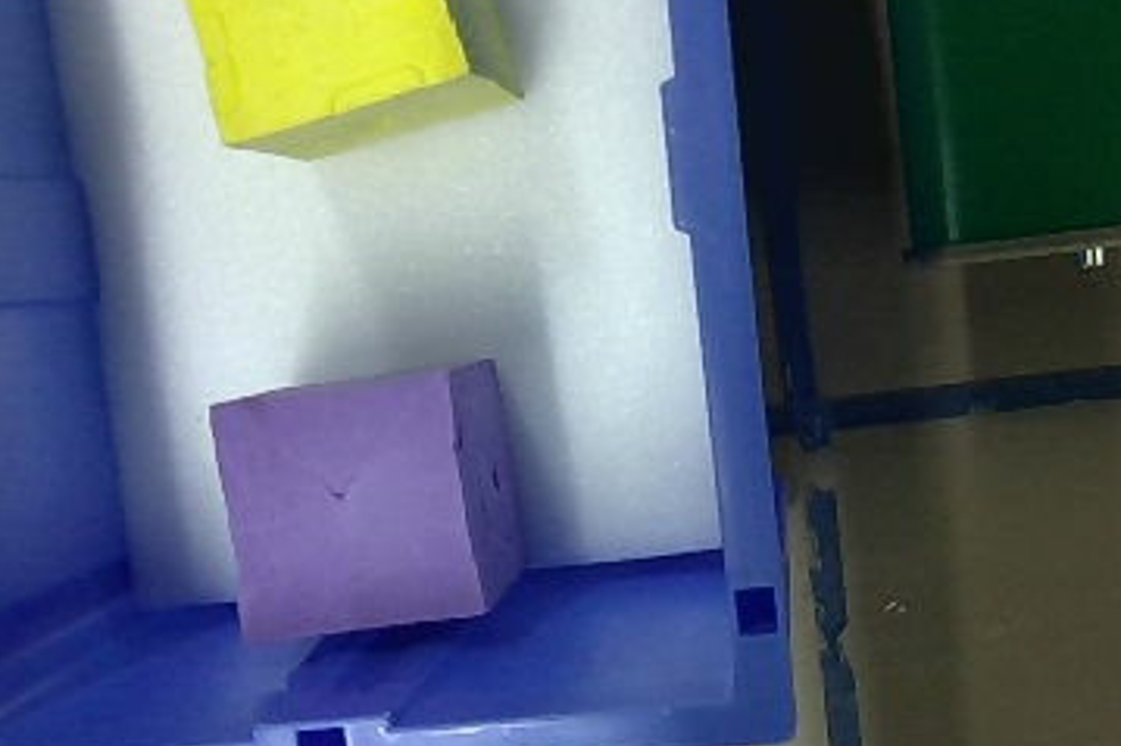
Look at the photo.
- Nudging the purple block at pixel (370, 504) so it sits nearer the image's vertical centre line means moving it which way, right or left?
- right
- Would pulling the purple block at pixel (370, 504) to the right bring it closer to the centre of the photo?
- yes
